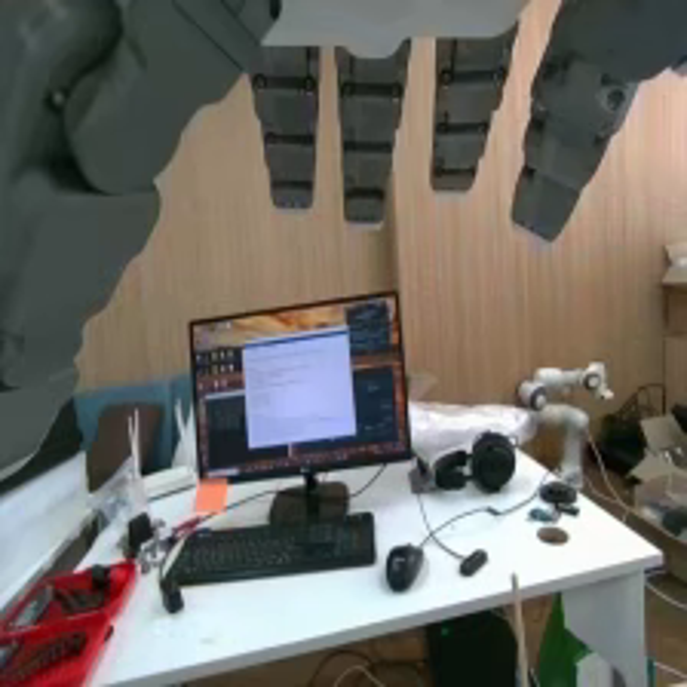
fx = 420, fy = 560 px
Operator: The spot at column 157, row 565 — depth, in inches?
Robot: about 35.9 inches
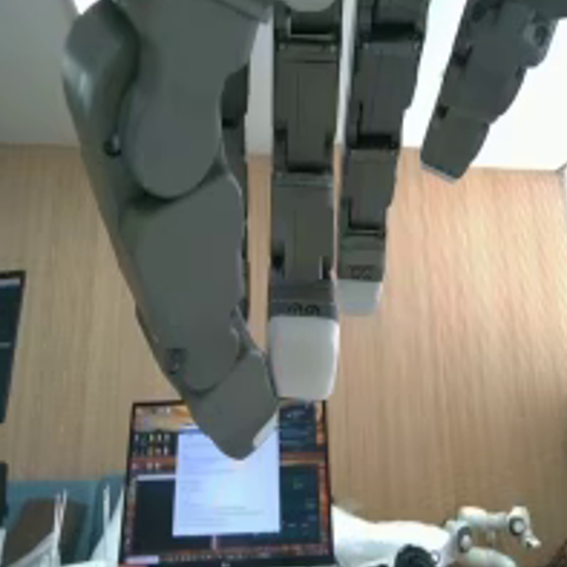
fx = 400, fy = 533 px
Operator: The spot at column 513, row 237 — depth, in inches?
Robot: about 123.6 inches
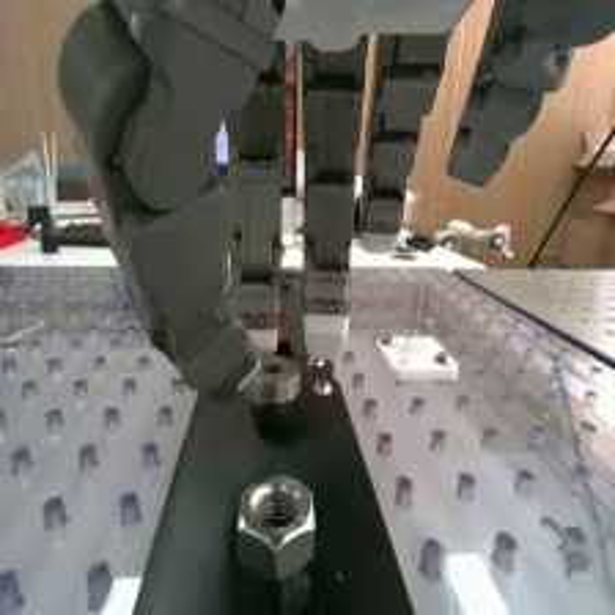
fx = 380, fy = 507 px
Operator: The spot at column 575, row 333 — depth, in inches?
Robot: about 11.0 inches
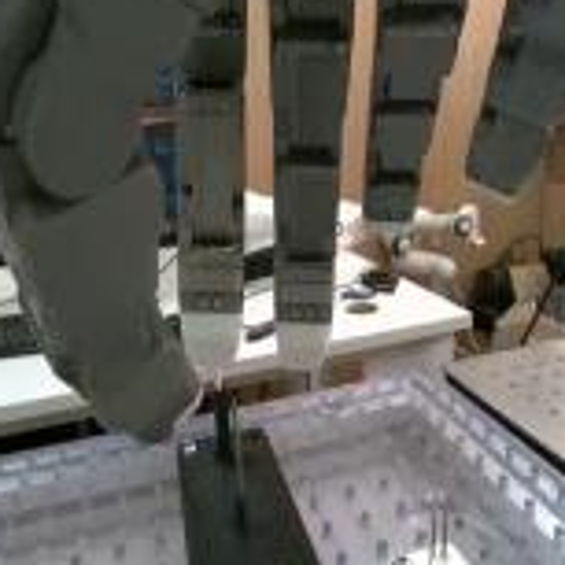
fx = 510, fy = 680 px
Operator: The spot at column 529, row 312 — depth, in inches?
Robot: about 94.4 inches
